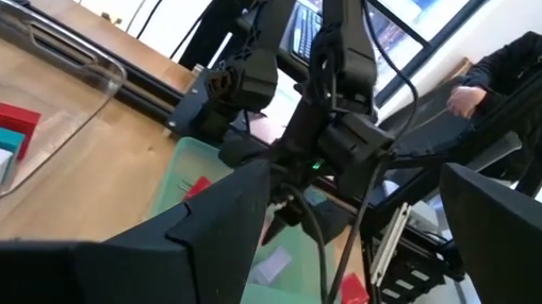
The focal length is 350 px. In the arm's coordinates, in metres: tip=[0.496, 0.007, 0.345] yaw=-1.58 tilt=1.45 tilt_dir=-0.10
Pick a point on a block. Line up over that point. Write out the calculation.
Block: at (14, 118)
Going straight down, the gripper lands: below the image
Offset right in the image ≈ -0.193 m
Offset up in the image ≈ 0.210 m
Image right, in the arm's axes = (cos(yaw), sin(yaw)) = (cos(-1.58), sin(-1.58)) = (-0.009, -1.000)
Image up, in the arm's axes = (-sin(yaw), cos(yaw)) = (1.000, -0.009)
Move = offset right · image right + offset up · image up = -0.193 · (-0.009, -1.000) + 0.210 · (1.000, -0.009) = (0.212, 0.191) m
New position = tip + move = (0.496, 0.007) + (0.212, 0.191) = (0.708, 0.198) m
Length of the move = √(0.212² + 0.191²) = 0.285 m
Lined up already (within 0.02 m)? 0.285 ≥ 0.02, so no
